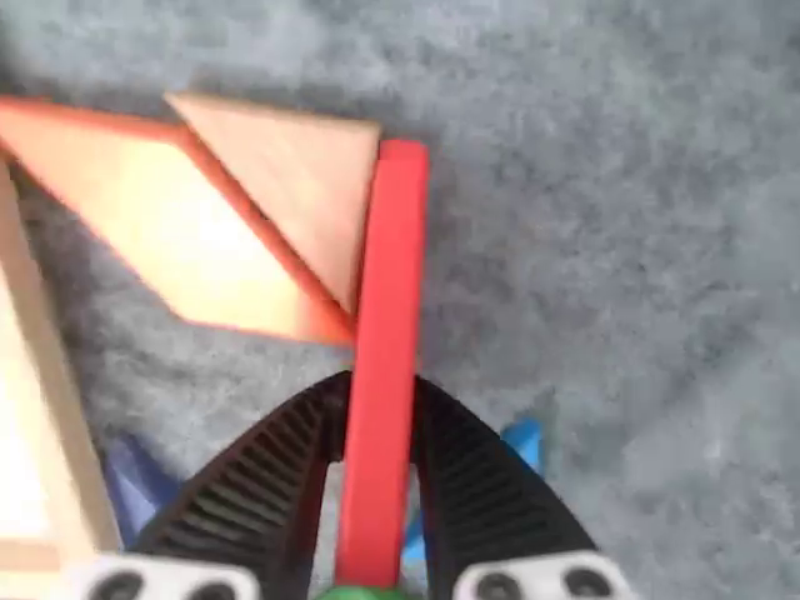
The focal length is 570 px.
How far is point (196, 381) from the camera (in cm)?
12.8
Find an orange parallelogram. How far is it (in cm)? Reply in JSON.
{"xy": [143, 181], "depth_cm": 9.8}
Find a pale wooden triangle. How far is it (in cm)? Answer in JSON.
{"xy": [301, 165], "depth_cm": 9.5}
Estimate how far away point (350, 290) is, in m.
0.105
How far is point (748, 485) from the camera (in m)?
0.133
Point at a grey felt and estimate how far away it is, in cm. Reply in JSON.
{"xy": [613, 269], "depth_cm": 11.1}
